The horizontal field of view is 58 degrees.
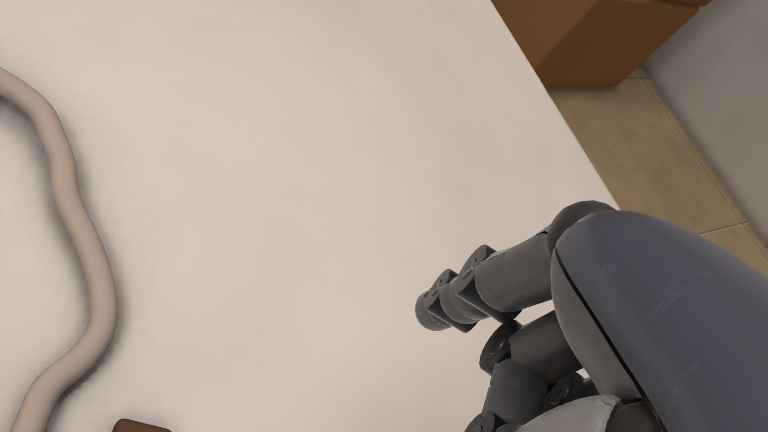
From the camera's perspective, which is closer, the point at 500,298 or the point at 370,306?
the point at 500,298

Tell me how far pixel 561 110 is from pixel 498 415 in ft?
6.448

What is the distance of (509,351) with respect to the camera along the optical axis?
0.177 meters

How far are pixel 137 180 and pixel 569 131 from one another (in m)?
0.375

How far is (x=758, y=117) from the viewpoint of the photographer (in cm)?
217.0

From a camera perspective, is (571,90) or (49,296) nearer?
(49,296)

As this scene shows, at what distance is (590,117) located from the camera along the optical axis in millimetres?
2092

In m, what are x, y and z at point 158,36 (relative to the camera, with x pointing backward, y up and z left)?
(-0.421, 0.110, 0.138)

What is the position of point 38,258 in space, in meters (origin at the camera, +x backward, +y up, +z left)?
(-0.313, -0.019, 0.157)

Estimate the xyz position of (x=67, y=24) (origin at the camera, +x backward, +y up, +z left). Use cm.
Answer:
(-39.2, 10.9, 18.0)

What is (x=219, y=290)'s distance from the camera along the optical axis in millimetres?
349

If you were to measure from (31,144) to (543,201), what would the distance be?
0.346 m

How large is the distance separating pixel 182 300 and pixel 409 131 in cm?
21.7

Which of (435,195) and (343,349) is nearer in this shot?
(343,349)

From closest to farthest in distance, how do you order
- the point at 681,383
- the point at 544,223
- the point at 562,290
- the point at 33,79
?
the point at 681,383
the point at 562,290
the point at 33,79
the point at 544,223

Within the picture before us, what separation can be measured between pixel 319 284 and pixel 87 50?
186 mm

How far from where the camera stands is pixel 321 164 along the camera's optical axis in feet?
1.411

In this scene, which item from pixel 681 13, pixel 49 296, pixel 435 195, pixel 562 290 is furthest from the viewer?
pixel 681 13

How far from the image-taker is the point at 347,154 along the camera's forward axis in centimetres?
44.6

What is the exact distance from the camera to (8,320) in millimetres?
293

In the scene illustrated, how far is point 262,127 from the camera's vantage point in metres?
0.423

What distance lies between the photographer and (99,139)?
362 mm
